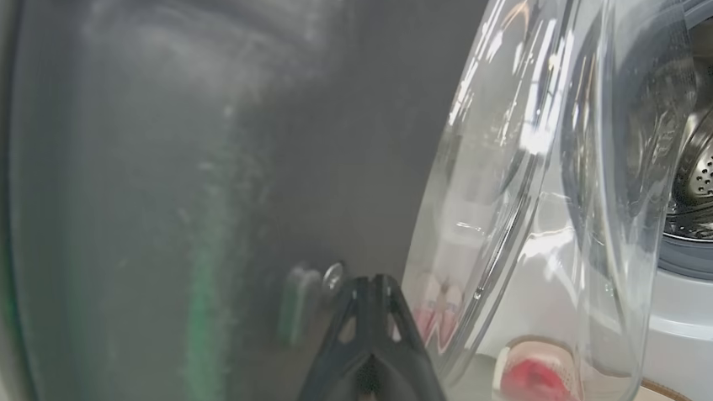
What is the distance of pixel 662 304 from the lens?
0.483 metres

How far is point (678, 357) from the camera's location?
0.481 meters

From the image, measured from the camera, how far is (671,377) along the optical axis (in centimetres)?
49.5

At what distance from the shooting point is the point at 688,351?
0.475 m

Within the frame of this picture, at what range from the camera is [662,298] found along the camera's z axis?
483 millimetres

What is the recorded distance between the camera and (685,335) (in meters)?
0.471
